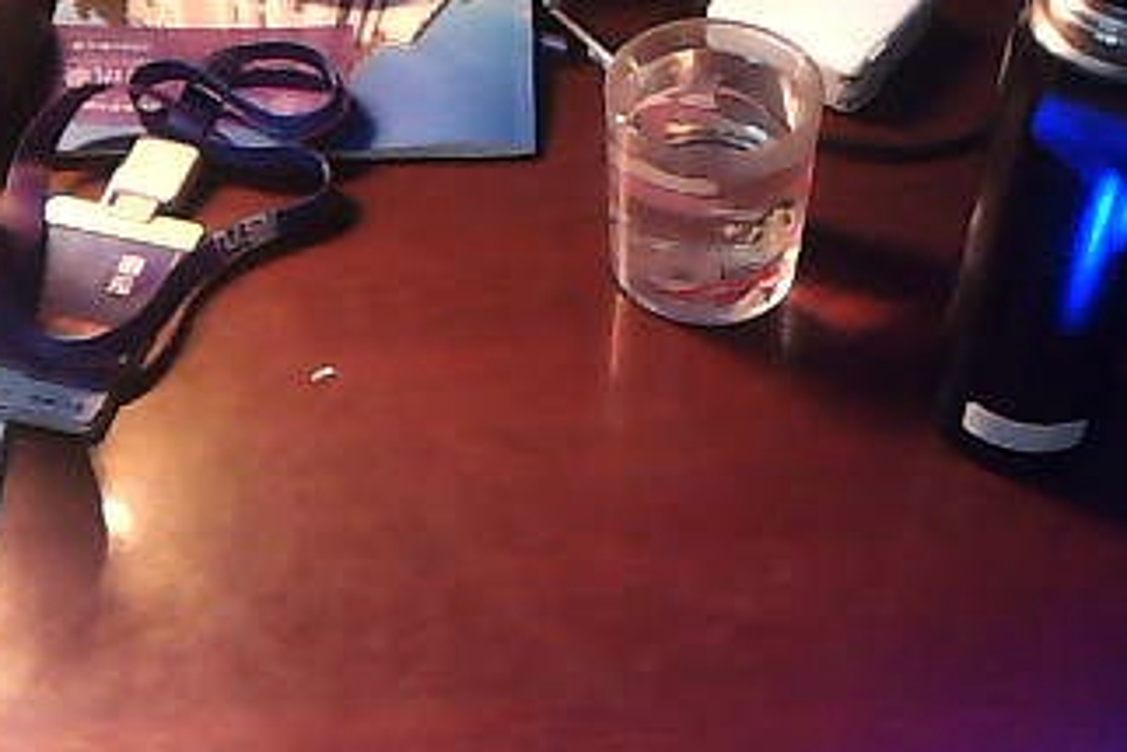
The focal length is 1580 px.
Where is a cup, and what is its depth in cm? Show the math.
Pixel: (715, 96)
Edges: (714, 22), (714, 323)
Span in pixels = 323 - 22 = 301 px
Actual span ~ 11.4 cm
Depth = focal length * actual span / span in pixels = 1580 * 11.4 / 301 = 59.8 cm
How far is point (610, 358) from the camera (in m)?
0.597
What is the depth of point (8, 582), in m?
0.517
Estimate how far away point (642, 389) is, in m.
0.589
